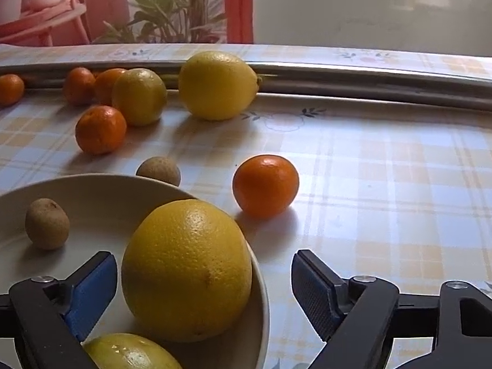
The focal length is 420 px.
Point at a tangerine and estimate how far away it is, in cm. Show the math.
Position in the image: (266, 181)
Edge pixels: (236, 200), (296, 170)
Apparent size = sqrt((296 - 236)^2 + (200 - 170)^2) = 67 px
True size ≈ 3.8 cm
Distance = focal length * true size / apparent size = 420 * 3.8 / 67 = 23.8 cm
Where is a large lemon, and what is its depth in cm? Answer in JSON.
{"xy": [187, 268], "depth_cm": 15.1}
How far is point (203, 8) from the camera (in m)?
1.141
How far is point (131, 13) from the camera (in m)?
1.054
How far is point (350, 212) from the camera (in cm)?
24.0
